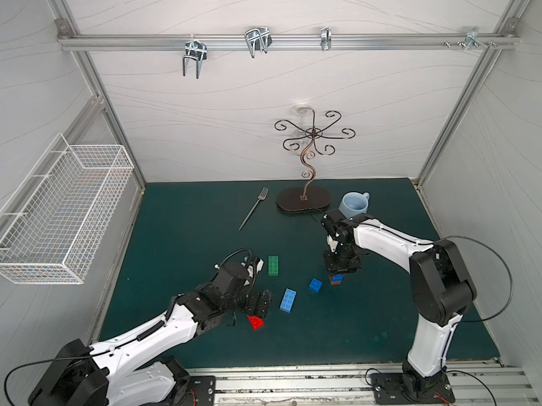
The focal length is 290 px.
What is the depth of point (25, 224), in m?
0.637
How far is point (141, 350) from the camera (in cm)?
47.3
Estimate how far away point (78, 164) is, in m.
0.813
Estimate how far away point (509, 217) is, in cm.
82.0
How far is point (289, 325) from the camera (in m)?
0.865
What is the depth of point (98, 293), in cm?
95.9
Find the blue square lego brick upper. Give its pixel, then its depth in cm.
(315, 284), 92.7 cm
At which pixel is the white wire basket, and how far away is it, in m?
(50, 231), 0.688 m
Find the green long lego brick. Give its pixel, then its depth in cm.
(273, 260), 98.2 cm
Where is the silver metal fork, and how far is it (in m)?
(263, 193), 1.193 m
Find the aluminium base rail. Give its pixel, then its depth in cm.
(480, 387), 68.0 cm
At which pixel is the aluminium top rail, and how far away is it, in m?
(65, 41), 0.780 m
